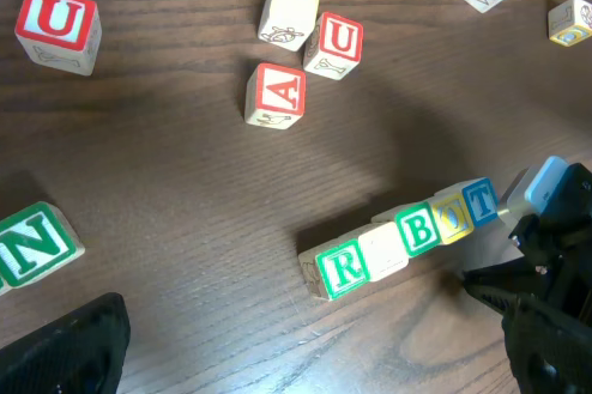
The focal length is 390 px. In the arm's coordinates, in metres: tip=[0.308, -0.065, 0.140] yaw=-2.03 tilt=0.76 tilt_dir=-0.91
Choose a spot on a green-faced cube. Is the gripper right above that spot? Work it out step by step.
Green-faced cube: at (29, 244)
Where the gripper would land: (213, 284)
Error right in the image ≈ -0.088 m
Error up in the image ≈ 0.019 m
Image right, in the arm's axes = (cos(yaw), sin(yaw)) = (cos(-2.03), sin(-2.03)) = (-0.443, -0.896)
Image up, in the arm's axes = (-sin(yaw), cos(yaw)) = (0.896, -0.443)
Move = error right · image right + error up · image up = -0.088 · (-0.443, -0.896) + 0.019 · (0.896, -0.443) = (0.056, 0.070) m
Goal = tip + move = (0.308, -0.065) + (0.056, 0.070) = (0.364, 0.005) m
Distance to move = √(0.056² + 0.070²) = 0.090 m
Lined up (within 0.02 m)? 0.090 ≥ 0.02, so no
